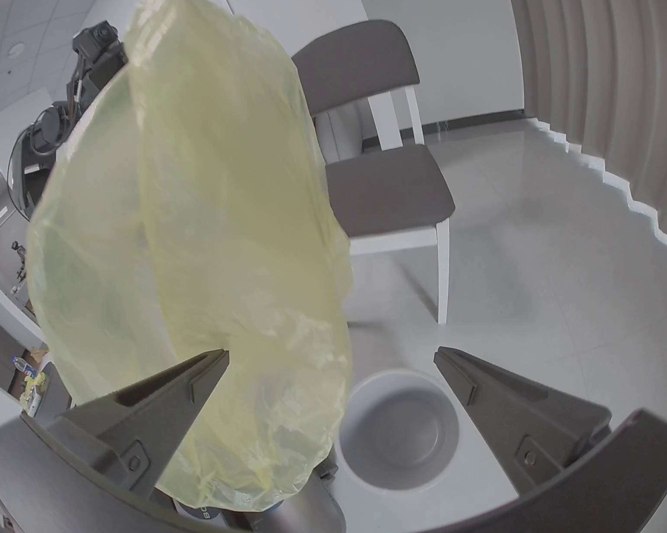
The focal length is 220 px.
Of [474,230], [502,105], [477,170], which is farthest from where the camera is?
[502,105]

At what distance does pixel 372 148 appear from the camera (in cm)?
175.5

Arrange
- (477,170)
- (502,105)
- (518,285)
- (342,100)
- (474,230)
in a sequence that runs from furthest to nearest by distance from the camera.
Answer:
(502,105) > (477,170) > (474,230) > (518,285) > (342,100)

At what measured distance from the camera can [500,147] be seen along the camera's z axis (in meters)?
1.143

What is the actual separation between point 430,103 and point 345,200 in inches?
63.39

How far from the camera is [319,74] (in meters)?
0.487

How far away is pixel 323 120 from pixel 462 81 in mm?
1225

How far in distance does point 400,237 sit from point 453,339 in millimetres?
401

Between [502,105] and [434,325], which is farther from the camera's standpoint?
[502,105]

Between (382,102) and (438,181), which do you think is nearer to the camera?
(438,181)

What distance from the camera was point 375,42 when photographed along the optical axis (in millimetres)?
401

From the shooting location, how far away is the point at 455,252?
804 mm

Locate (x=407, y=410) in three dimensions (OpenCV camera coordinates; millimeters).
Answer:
(199, 391, 537)

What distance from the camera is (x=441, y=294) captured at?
546mm

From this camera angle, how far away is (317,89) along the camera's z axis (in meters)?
0.519

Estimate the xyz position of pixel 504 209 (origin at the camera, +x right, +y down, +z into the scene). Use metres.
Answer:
(0.768, -0.238, 0.834)

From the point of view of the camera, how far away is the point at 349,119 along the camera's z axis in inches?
44.06

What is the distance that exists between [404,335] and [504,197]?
818 mm

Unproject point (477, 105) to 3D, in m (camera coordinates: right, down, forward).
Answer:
(1.150, -1.224, 1.300)

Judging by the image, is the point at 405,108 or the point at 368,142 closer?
the point at 405,108

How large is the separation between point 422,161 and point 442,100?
1.462m

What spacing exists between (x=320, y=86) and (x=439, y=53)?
4.657 ft

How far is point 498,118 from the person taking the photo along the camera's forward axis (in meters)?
1.330
